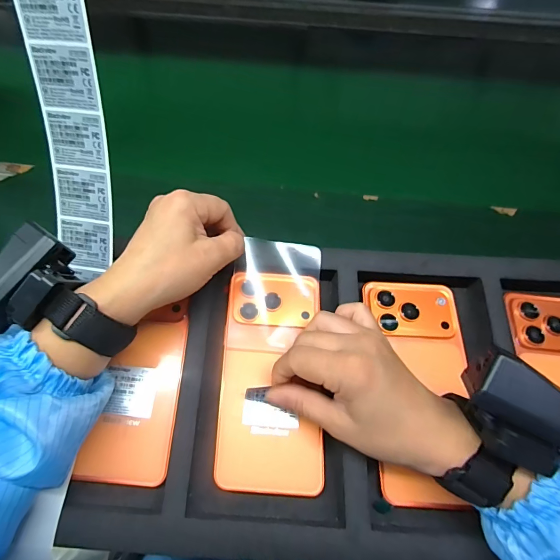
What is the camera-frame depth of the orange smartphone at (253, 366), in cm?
27.0
